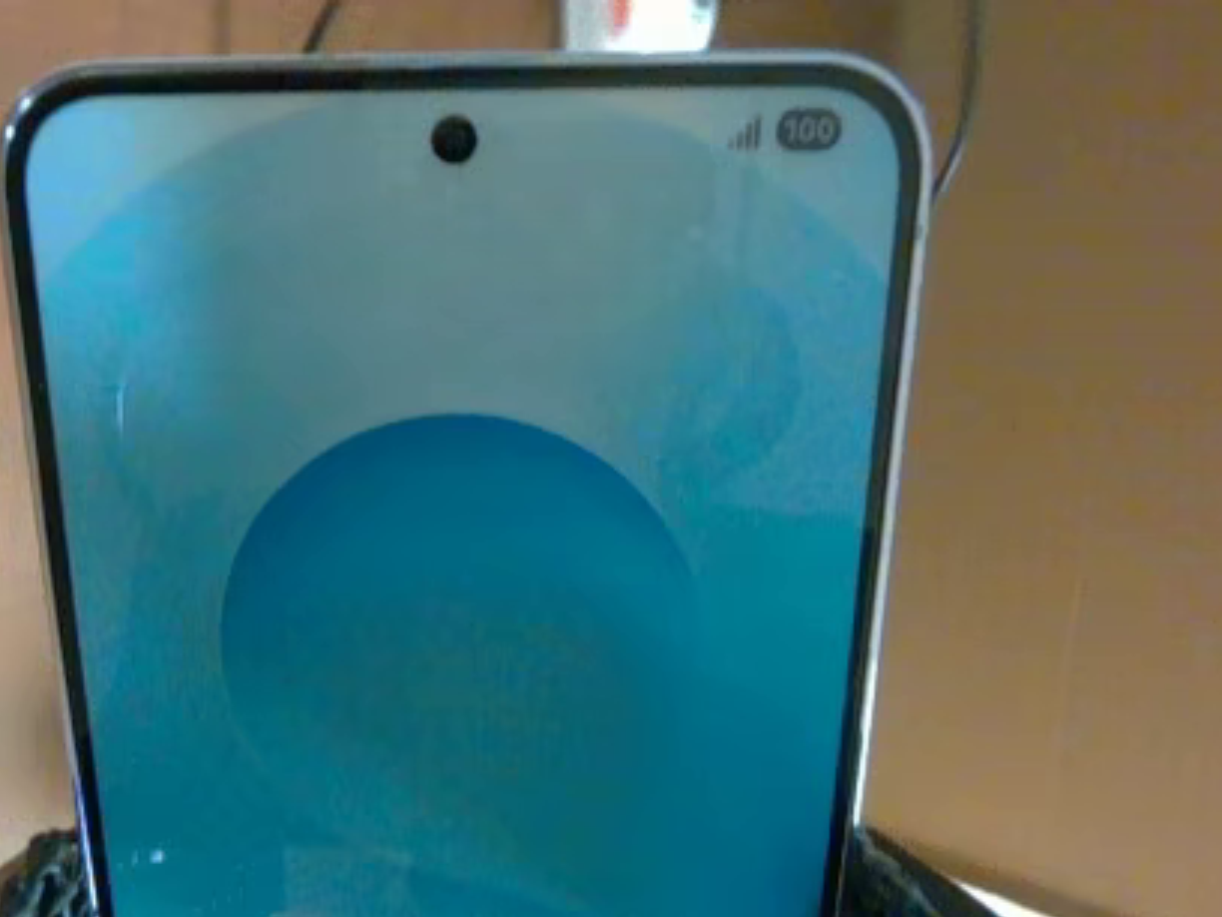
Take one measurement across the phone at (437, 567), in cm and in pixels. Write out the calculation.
Actual size ≈ 7.0 cm
Opposite edges: (49, 571), (882, 564)
Size in the image = √((882 - 49)² + (571 - 564)²) = 833 px
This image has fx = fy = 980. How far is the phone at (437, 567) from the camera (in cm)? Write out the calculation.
Distance from the camera = focal length × actual size / size in the image = 980 × 7.0 / 833 = 8.2 cm
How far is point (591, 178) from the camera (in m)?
0.07
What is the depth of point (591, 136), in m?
0.07
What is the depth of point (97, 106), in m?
0.07
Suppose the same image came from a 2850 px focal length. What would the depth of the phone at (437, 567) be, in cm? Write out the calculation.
Distance from the camera = focal length × actual size / size in the image = 2850 × 7.0 / 833 = 23.9 cm
